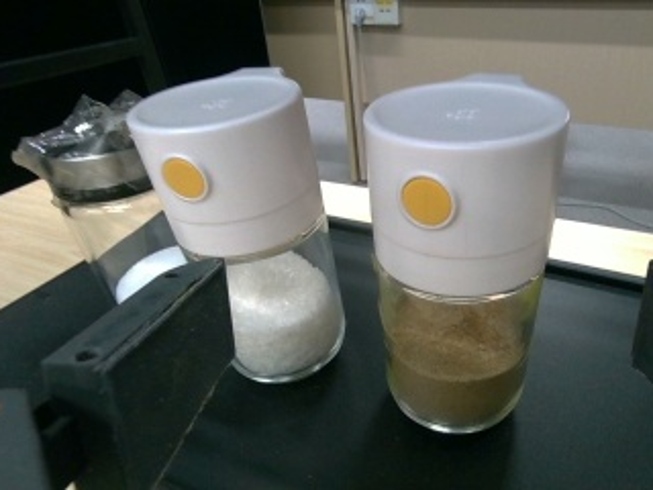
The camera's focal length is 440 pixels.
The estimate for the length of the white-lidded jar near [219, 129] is 13 centimeters.
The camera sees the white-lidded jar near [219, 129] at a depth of 13 centimeters.
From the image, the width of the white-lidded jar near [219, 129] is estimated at 5 centimeters.
